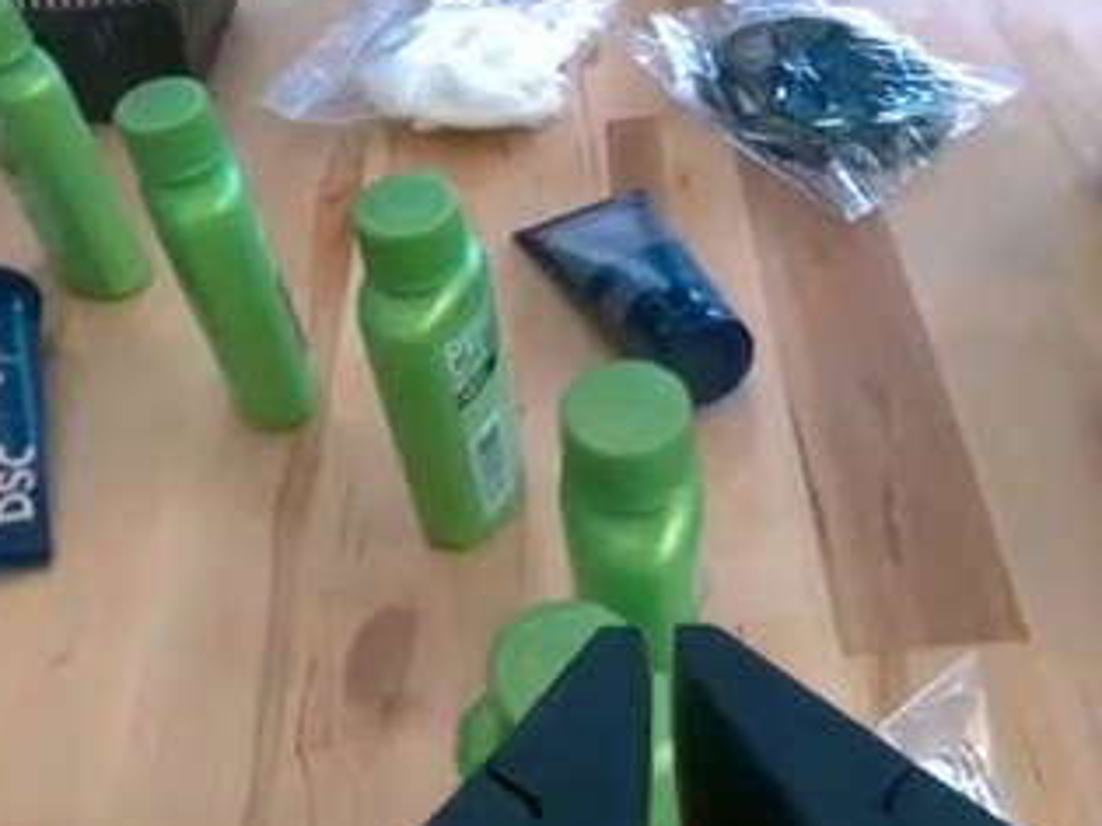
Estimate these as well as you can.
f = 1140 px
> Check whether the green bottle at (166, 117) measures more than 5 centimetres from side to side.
Nope
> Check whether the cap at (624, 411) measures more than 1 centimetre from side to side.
Yep
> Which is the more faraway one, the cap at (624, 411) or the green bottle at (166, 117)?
The green bottle, by depth.
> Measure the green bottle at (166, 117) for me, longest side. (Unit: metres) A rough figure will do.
Around 0.10 metres long.
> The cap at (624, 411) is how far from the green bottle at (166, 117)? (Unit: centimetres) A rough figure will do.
I get 15 centimetres.
